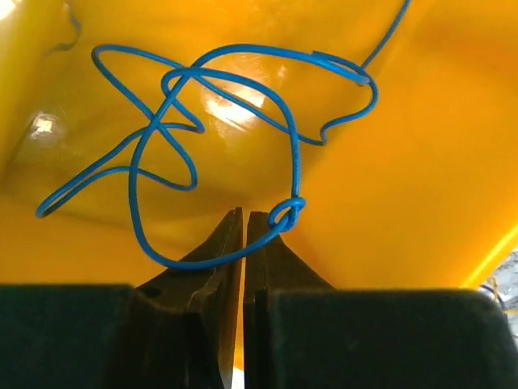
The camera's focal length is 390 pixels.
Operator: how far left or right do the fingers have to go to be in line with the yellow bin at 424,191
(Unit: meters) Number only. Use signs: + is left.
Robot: -0.054
